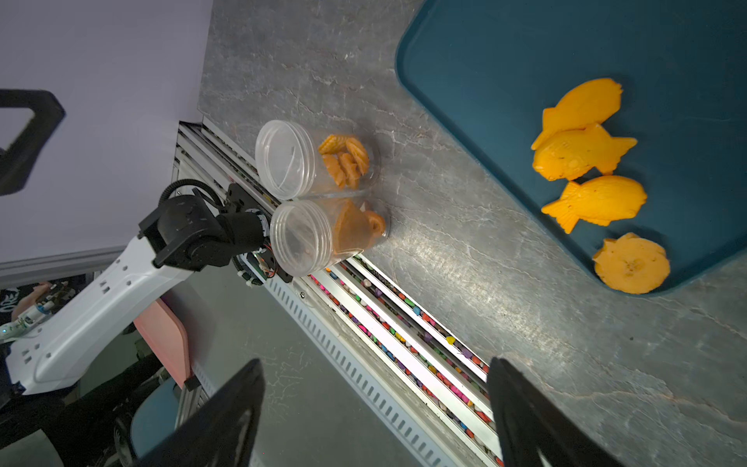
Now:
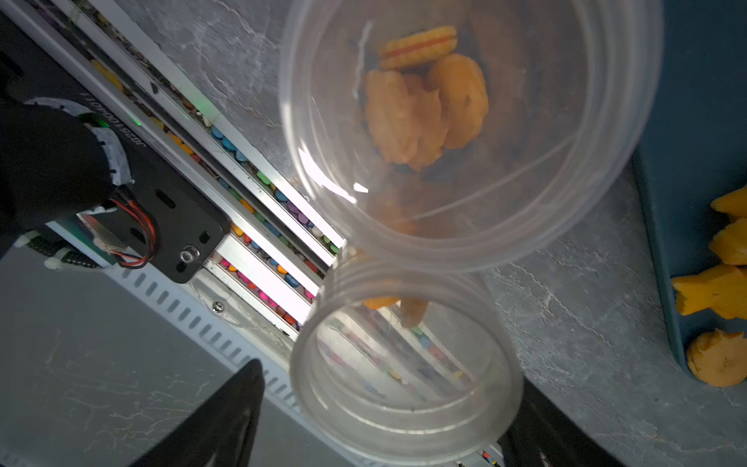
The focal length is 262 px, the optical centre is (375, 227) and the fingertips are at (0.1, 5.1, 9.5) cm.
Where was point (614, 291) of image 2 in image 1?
[512, 231]
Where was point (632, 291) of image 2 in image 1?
[526, 227]
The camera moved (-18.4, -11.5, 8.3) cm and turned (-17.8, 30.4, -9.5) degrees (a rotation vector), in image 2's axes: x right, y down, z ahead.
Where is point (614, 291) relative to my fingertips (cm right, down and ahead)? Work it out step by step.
Match in image 1: (512, 231)
Lens distortion: small
Without the rotation = (512, 231) rotated by (17.8, -30.4, 9.5) degrees = (368, 160)
Disparity in x = 368 − 614 = -246 px
Pixels from centre = 368 − 375 = -7 px
Depth = (focal length × move right − pixels from centre × move ahead) ÷ disparity = (262 × (-18.4) − (-7) × 8.3) ÷ (-246) = (-4820.8 − (-58.1)) ÷ (-246) = -4762.7 ÷ (-246) = 19.4 cm
Right of the camera ≈ 17.7 cm
Down from the camera ≈ 4.5 cm
Offset = (right, down, depth) − fingertips = (17.7, 4.5, 19.4) − (0.1, 5.1, 9.5) = (17.6, -0.6, 9.9) cm
Between the fingers? no
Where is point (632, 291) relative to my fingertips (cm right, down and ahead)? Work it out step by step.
Match in image 1: (526, 227)
Lens distortion: small
Without the rotation = (526, 227) rotated by (17.8, -30.4, 9.5) degrees = (380, 159)
Disparity in x = 380 − 632 = -252 px
Pixels from centre = 380 − 375 = 5 px
Depth = (focal length × move right − pixels from centre × move ahead) ÷ disparity = (262 × (-18.4) − 5 × 8.3) ÷ (-252) = (-4820.8 − 41.5) ÷ (-252) = -4862.3 ÷ (-252) = 19.3 cm
Right of the camera ≈ 19.0 cm
Down from the camera ≈ 4.5 cm
Offset = (right, down, depth) − fingertips = (19.0, 4.5, 19.3) − (0.1, 5.1, 9.5) = (18.9, -0.6, 9.8) cm
Between the fingers? no
